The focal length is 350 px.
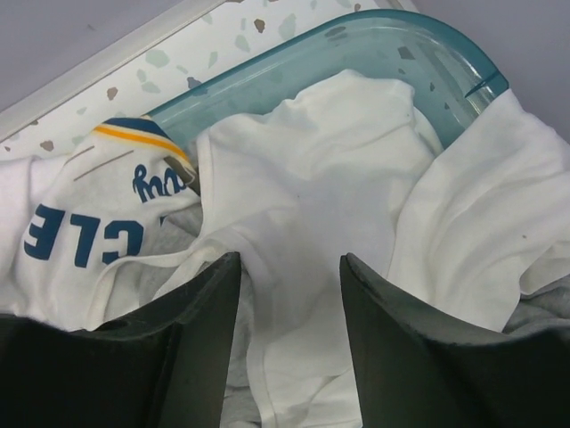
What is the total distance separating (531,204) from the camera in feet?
0.646

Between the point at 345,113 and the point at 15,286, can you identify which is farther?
the point at 345,113

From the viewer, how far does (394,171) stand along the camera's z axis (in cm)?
23.4

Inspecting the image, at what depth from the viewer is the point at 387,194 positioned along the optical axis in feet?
0.733

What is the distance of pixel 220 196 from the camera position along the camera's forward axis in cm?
19.1

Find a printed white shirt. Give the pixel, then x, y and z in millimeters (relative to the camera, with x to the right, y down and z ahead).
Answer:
(80, 223), at (-109, 2, 179)

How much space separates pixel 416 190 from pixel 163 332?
7.74 inches

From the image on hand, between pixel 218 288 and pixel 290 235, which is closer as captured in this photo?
pixel 218 288

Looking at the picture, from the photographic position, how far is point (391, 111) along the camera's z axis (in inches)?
9.35

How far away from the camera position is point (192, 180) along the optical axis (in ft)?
0.632

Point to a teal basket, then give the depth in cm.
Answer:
[356, 40], 21.9 cm

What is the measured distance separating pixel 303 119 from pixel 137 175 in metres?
0.110

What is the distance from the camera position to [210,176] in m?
0.195

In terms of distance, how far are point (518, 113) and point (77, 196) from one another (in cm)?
24.8

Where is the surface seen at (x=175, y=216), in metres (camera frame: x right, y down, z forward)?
(-0.062, -0.002, 0.188)

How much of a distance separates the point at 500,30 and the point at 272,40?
18.7cm

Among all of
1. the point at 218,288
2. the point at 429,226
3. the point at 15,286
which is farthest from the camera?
the point at 429,226

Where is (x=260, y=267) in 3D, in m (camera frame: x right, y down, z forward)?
(-0.016, 0.024, 0.173)

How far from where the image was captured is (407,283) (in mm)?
216
